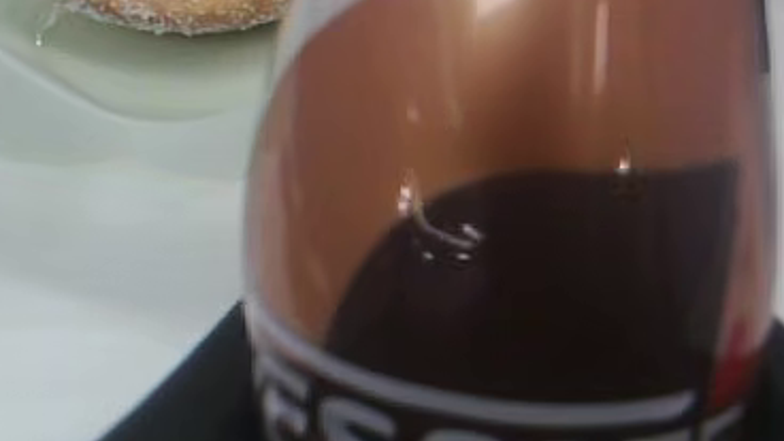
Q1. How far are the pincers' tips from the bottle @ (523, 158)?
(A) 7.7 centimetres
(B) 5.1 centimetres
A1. (B)

